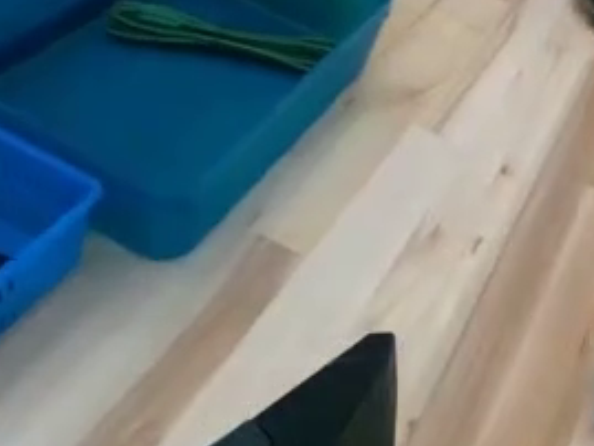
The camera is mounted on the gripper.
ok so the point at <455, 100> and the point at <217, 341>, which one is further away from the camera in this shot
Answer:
point at <455, 100>
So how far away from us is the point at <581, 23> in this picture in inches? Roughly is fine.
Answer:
25
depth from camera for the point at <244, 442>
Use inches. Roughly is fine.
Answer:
3
